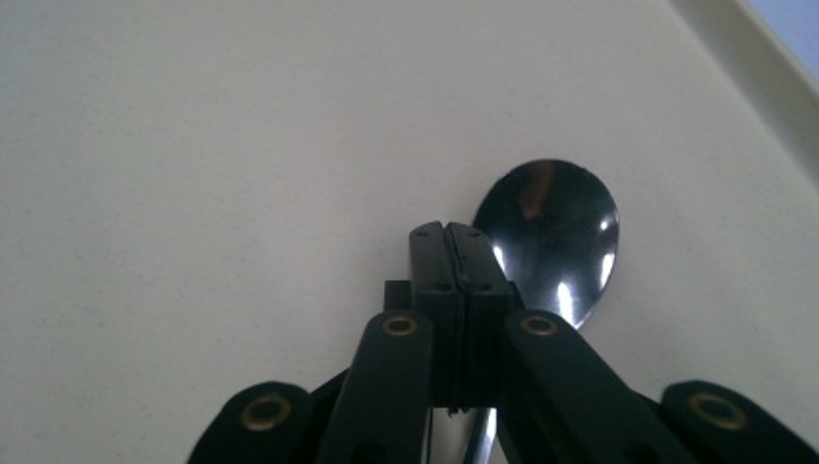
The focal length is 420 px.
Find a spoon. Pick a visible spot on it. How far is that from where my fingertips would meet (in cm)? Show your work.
Where the fingertips would meet: pixel (442, 256), depth ≈ 11.2 cm
Spoon: pixel (547, 217), depth ≈ 9.2 cm
Ahead = object depth − fingertip depth = 9.2 − 11.2 = -2.0 cm
Right of the fingertips ≈ 2.2 cm
Down from the fingertips ≈ -1.0 cm
Distance = √(ahead² + right² + down²) = √((-2.0)² + 2.2² + (-1.0)²) = 3.1 cm
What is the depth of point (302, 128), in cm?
12.9
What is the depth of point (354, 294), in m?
0.11
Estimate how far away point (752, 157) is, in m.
0.12
